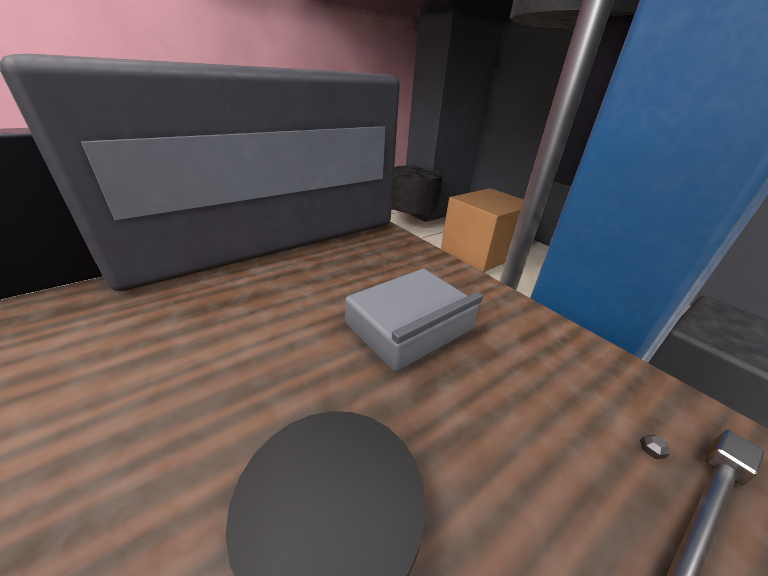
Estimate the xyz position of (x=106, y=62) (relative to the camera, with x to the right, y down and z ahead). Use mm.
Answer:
(-388, -315, 456)

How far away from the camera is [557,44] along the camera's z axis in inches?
94.39

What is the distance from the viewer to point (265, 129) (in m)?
0.61

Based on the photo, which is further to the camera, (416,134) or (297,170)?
(416,134)

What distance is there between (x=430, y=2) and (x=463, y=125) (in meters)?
1.01

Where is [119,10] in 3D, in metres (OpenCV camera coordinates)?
(-1.395, -1.463, 1.719)

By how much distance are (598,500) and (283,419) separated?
14.31 inches

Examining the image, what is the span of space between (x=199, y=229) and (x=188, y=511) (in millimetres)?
477

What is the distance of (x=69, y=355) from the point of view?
1.553 ft

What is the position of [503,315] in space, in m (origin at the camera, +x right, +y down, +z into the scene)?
(0.223, 0.051, 0.608)

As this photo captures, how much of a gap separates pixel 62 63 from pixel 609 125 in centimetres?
88.3

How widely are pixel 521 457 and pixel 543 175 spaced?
90.1 centimetres

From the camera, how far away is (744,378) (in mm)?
992

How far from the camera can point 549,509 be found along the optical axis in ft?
1.10

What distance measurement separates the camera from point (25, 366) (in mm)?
453

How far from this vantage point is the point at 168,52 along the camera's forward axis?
1.91 meters

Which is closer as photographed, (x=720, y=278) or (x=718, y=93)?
(x=718, y=93)

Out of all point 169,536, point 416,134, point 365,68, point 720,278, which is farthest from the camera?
point 416,134

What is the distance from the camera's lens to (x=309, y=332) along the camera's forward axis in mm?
541

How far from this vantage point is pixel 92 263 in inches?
24.44

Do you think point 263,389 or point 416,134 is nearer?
point 263,389

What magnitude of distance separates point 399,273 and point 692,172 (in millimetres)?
544

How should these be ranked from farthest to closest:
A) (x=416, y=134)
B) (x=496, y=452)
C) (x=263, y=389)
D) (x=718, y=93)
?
(x=416, y=134), (x=718, y=93), (x=263, y=389), (x=496, y=452)
